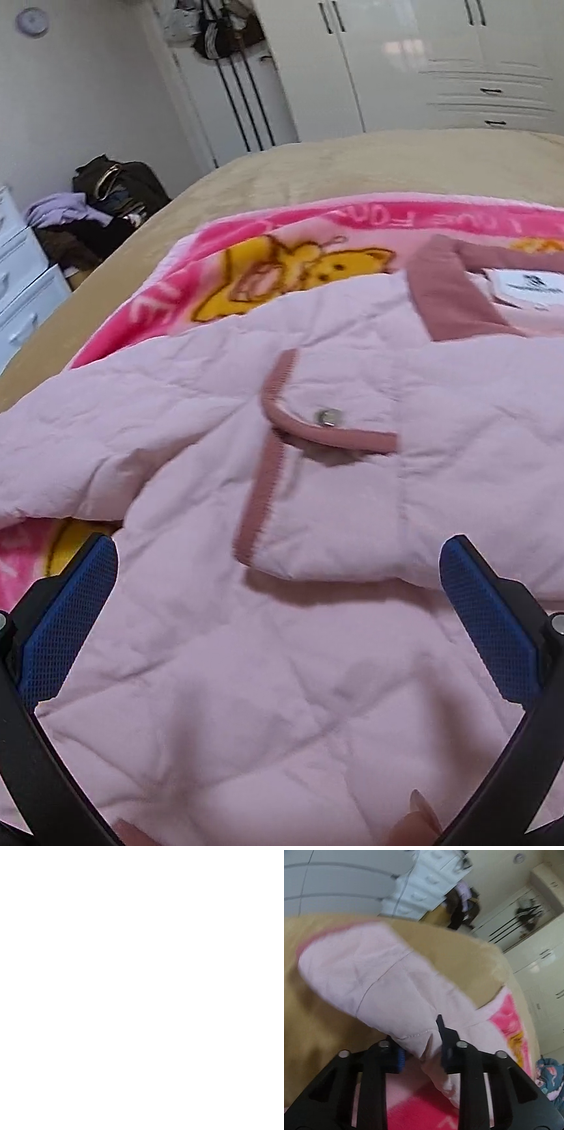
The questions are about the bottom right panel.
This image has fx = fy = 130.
Prompt: how far away is the spot at <503, 923> from the spot at <469, 976>
I need it in mm. No need to be exact. Reply in plain English.
Response: Measured in 3D, the distance from the spot at <469, 976> to the spot at <503, 923> is 2966 millimetres.

Prompt: how far away is the spot at <352, 921> from the spot at <406, 922>
I need it in mm. No need to be exact. Reply in plain English.
Response: Measured in 3D, the distance from the spot at <406, 922> to the spot at <352, 921> is 133 millimetres.

Prompt: how far away is the spot at <431, 1045> from the spot at <372, 911>
I need it in mm. No need to be exact. Reply in plain English.
Response: Measured in 3D, the distance from the spot at <372, 911> to the spot at <431, 1045> is 1015 millimetres.

